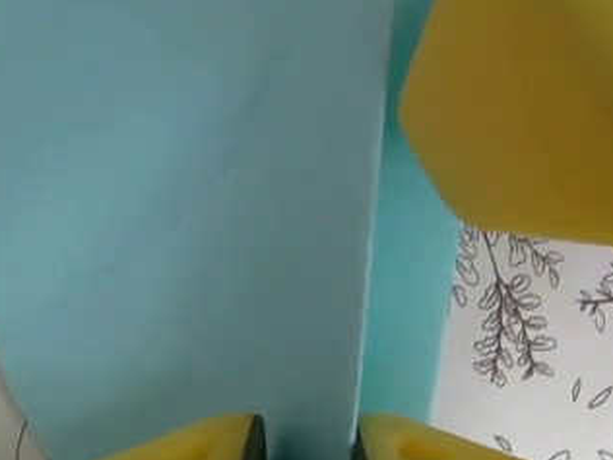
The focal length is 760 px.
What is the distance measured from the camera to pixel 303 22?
0.14m

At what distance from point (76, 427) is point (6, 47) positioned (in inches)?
2.59

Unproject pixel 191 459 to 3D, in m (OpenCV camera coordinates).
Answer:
(-0.012, 0.024, 0.083)

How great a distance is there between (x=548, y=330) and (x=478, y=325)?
0.01 m

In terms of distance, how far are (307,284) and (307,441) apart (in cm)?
2.5

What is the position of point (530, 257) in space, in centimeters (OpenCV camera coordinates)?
(4.1, 0.5, 13.9)

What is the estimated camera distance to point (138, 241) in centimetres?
12.4

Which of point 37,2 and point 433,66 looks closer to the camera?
point 433,66

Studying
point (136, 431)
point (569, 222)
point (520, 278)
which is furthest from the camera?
point (520, 278)

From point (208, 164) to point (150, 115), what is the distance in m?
0.01

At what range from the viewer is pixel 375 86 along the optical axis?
138 mm

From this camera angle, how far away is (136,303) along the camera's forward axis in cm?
12.1

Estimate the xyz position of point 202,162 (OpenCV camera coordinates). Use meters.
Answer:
(-0.018, -0.012, 0.130)

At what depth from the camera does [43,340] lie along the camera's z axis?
0.12 meters

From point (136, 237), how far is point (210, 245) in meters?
0.01

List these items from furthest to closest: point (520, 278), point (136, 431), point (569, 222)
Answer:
point (520, 278), point (136, 431), point (569, 222)

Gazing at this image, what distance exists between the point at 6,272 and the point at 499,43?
9.0cm

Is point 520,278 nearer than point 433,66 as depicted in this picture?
No

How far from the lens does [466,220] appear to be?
7.9 cm

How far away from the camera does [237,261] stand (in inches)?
4.95

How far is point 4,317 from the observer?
118mm

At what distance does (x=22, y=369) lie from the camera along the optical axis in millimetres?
116

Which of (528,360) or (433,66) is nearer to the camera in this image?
(433,66)
